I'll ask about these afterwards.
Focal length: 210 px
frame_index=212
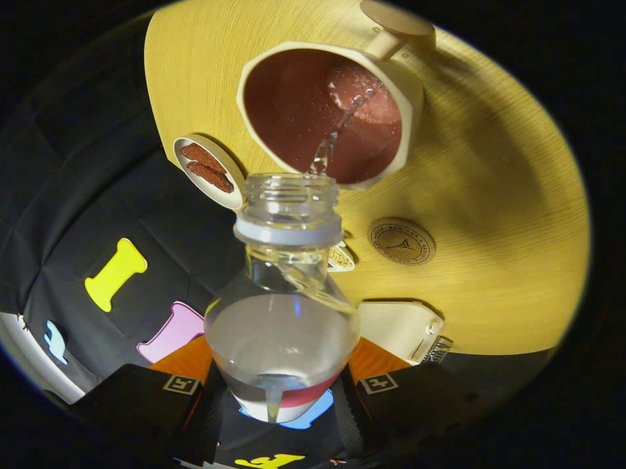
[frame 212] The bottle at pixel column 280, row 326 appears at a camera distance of 71 millimeters.
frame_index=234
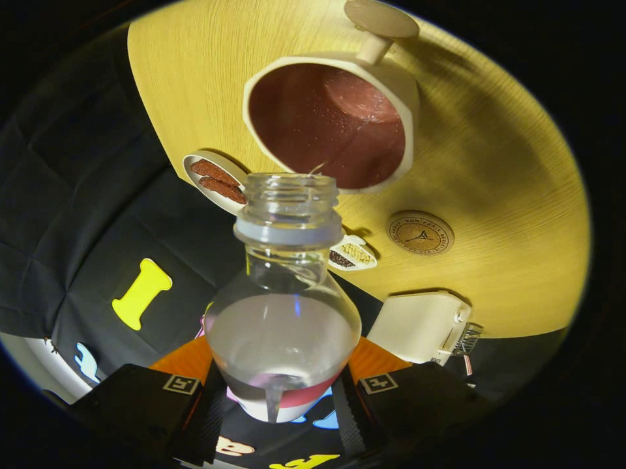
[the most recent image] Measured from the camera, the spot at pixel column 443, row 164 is 182 millimeters away.
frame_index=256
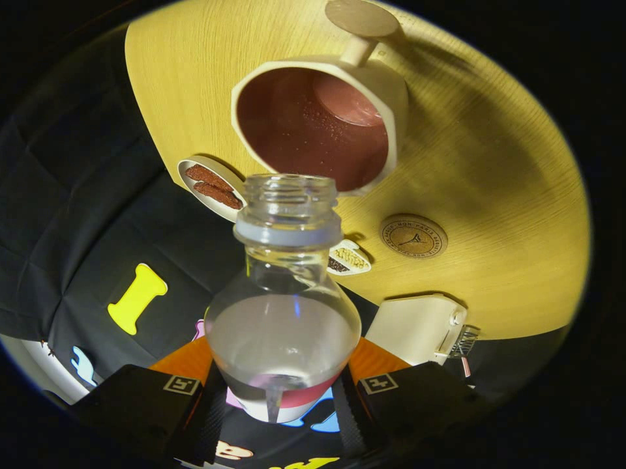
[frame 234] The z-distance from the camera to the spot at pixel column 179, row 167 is 505 millimeters.
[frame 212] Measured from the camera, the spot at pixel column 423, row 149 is 174 millimeters away.
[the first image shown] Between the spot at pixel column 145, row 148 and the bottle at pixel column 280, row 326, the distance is 974 millimeters.
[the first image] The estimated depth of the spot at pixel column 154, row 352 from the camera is 443 millimeters.
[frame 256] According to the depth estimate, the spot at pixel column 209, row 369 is 74 millimeters from the camera.
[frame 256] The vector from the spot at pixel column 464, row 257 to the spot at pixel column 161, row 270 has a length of 831 millimeters.
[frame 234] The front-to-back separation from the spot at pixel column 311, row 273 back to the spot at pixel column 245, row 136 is 202 millimeters.
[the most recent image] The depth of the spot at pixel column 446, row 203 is 221 millimeters.
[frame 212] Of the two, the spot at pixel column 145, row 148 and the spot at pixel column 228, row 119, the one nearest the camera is the spot at pixel column 228, row 119.
